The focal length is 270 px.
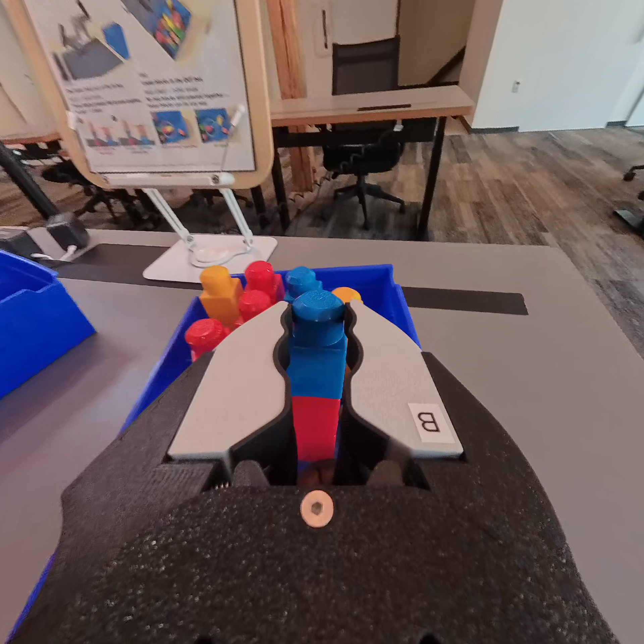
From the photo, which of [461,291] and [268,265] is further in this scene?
[461,291]

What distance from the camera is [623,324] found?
1.205 metres

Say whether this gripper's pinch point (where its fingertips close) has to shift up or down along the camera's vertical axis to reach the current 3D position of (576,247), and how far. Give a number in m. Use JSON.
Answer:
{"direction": "up", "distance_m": 0.440}

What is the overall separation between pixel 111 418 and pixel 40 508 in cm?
8.6

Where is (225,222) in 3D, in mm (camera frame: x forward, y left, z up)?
(2322, 831, 852)

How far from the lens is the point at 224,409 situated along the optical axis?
7.3 centimetres

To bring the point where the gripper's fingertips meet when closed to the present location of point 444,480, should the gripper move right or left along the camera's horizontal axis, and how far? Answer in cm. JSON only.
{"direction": "right", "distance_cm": 2.8}

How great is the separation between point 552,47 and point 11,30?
22.623 ft

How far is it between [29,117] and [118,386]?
6.413 meters

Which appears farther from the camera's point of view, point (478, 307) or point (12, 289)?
point (12, 289)

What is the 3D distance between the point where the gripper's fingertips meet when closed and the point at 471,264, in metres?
0.405

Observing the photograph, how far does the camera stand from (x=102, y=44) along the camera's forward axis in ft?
1.092

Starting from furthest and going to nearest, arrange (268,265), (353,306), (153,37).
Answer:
(153,37), (268,265), (353,306)

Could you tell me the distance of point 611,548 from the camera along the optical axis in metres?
0.195

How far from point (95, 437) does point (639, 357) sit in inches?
23.82

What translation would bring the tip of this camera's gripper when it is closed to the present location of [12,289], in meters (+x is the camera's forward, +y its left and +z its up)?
(0.299, 0.506, 0.044)

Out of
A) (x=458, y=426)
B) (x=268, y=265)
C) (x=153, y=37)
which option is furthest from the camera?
(x=153, y=37)

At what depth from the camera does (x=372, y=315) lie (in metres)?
0.114

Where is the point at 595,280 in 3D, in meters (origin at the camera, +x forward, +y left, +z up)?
(1.423, -1.440, 0.218)

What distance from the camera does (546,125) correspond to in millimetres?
3378

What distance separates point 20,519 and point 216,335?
0.255 metres

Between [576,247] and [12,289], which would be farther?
[576,247]

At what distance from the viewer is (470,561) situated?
4.4 centimetres

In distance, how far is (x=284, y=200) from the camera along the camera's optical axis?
2.001 metres

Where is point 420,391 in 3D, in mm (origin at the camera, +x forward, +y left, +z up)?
(79, -29, -20)

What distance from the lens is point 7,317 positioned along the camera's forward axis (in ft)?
1.021

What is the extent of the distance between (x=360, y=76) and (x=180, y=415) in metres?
2.468
